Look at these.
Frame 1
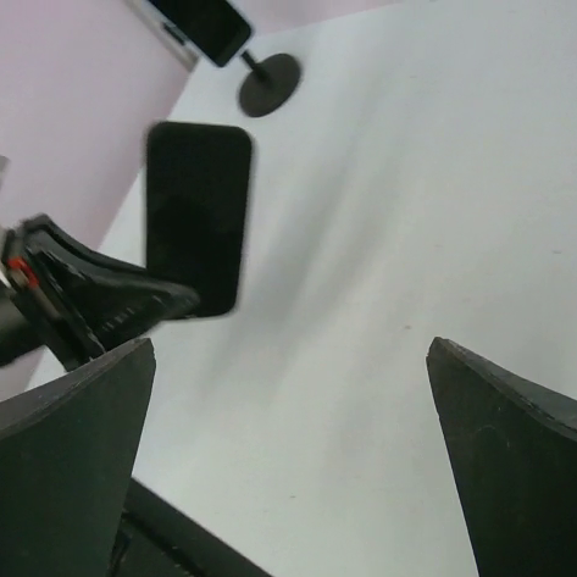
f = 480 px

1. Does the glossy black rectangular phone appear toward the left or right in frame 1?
Left
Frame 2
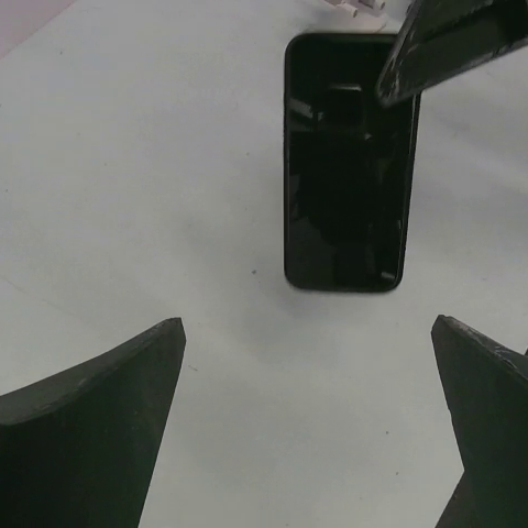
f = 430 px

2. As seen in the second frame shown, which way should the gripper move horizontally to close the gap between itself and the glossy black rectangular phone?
Right
